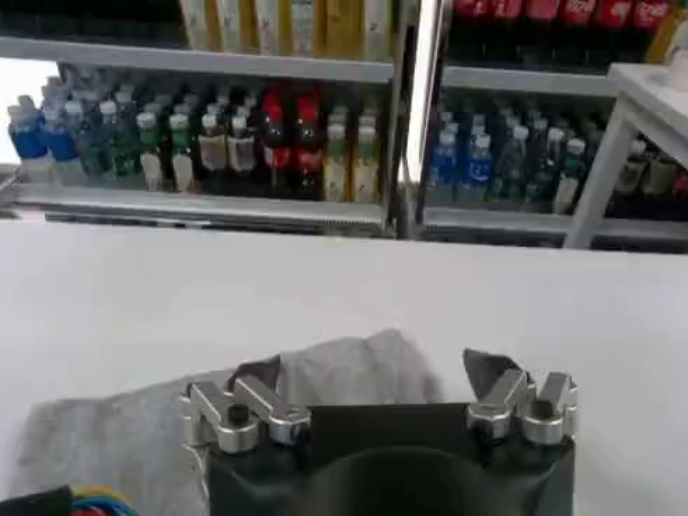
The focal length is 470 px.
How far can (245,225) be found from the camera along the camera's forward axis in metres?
1.130

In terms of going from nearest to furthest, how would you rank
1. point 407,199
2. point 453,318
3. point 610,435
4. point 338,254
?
point 610,435 < point 453,318 < point 338,254 < point 407,199

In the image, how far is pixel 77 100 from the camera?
1.063 metres

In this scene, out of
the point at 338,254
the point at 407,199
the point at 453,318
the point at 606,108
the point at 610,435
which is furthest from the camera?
the point at 606,108

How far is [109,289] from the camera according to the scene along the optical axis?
0.272m

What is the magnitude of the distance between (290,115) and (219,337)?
92.7 centimetres

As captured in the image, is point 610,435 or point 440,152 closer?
point 610,435

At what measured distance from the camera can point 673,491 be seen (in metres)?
0.184

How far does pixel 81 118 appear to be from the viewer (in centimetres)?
106.0

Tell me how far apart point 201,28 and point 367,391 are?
3.135 feet

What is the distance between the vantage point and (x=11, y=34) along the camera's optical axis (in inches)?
38.71

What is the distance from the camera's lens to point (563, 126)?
3.663ft

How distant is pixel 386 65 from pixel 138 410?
0.896 m

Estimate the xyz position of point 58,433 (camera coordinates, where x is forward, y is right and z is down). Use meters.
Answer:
(0.199, -0.121, 0.074)

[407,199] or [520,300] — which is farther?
[407,199]

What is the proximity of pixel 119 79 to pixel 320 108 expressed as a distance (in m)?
0.529

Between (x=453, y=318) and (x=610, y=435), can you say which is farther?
(x=453, y=318)

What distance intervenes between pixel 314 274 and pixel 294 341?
0.057 metres

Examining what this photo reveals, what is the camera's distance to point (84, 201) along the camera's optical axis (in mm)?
1132

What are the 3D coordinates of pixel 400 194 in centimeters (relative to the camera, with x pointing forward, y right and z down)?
(106.2, 12.9, -14.5)

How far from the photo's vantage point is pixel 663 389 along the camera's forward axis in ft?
0.744

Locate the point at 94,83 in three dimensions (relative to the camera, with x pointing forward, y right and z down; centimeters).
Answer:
(119.5, -62.8, -43.9)

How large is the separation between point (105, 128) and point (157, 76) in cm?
23.7
